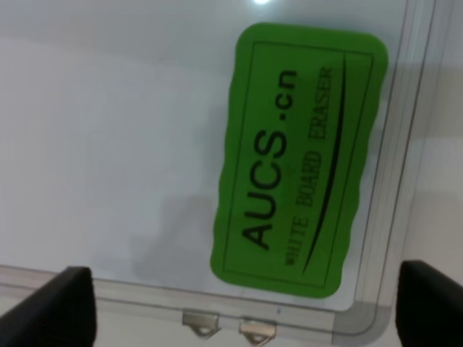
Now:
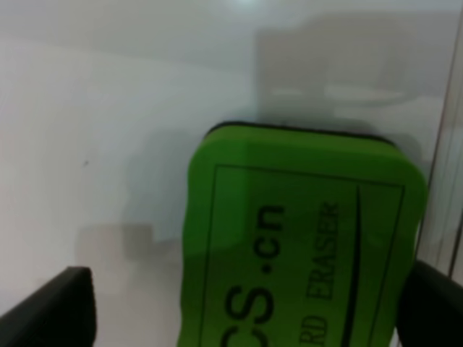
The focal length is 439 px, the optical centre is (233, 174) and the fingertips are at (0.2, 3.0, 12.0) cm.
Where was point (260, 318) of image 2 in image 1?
[277, 154]
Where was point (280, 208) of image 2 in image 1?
[294, 72]
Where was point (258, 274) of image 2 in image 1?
[277, 121]
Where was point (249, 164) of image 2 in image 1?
[276, 40]
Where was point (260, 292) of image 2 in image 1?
[278, 134]
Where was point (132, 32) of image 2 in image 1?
out of view
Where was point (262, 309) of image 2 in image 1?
[279, 147]
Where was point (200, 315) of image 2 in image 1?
[237, 152]
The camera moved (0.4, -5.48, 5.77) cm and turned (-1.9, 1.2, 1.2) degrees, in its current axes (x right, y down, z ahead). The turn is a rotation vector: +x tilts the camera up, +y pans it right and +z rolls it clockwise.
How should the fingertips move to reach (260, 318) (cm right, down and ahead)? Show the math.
In image 1: (277, 154)
Lens distortion: small
With the camera's turn undone = (277, 154) rotated by (1.9, -1.2, -1.2) degrees = (267, 139)
Shift in y = 139 - 318 = -179 px
Pixels from centre = 139 - 174 = -35 px
Depth = (focal length * move down - pixels from centre * move ahead) / shift = (439 * (-5.48) - (-35) * 5.77) / (-179) = (-2405.72 - (-201.95)) / (-179) = -2203.77 / (-179) = 12.3 cm
Right of the camera = (x - centre x) * depth / focal length = (260 - 233) * 12.3 / 439 = 0.8 cm
Down from the camera = (y - centre y) * depth / focal length = (318 - 174) * 12.3 / 439 = 4.0 cm
Offset = (right, down, depth) - fingertips = (0.8, 4.0, 12.3) - (0.2, 3.0, 12.0) = (0.6, 1.0, 0.3) cm
Would closing now pinch that exact spot? maybe
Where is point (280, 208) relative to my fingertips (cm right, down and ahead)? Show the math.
In image 1: (294, 72)
Lens distortion: small
With the camera's turn undone = (294, 72) rotated by (1.9, -1.2, -1.2) degrees = (283, 56)
Shift in y = 56 - 208 = -152 px
Pixels from centre = 56 - 174 = -118 px
Depth = (focal length * move down - pixels from centre * move ahead) / shift = (439 * (-5.48) - (-118) * 5.77) / (-152) = (-2405.72 - (-680.86)) / (-152) = -1724.86 / (-152) = 11.3 cm
Right of the camera = (x - centre x) * depth / focal length = (280 - 233) * 11.3 / 439 = 1.2 cm
Down from the camera = (y - centre y) * depth / focal length = (208 - 174) * 11.3 / 439 = 0.9 cm
Offset = (right, down, depth) - fingertips = (1.2, 0.9, 11.3) - (0.2, 3.0, 12.0) = (1.0, -2.1, -0.7) cm
Would closing now pinch that exact spot? no
